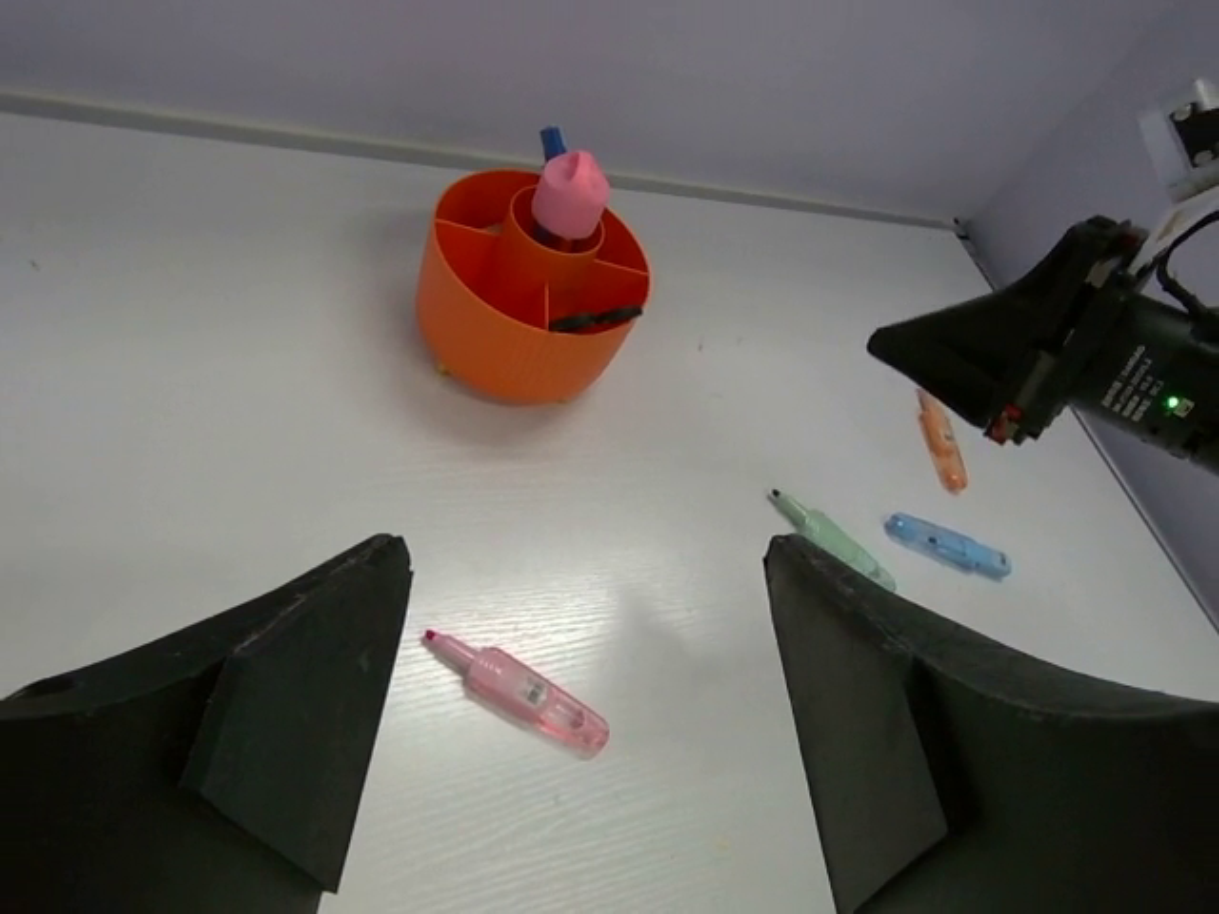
How wide should I open the fingers to get around the pink highlighter at pixel (498,676) (centimetres)? A rough figure will do. 3 cm.
What is the depth value of the pink highlighter at pixel (498,676) (centimetres)? A rough figure will do. 41 cm.
Estimate the distance that separates the orange tub at pixel (492,286) and the pink highlighter at pixel (498,676). (Unit: centimetres) A rough figure will do. 24 cm.
The pink highlighter at pixel (498,676), length end to end (centimetres)? A rough figure will do. 12 cm.
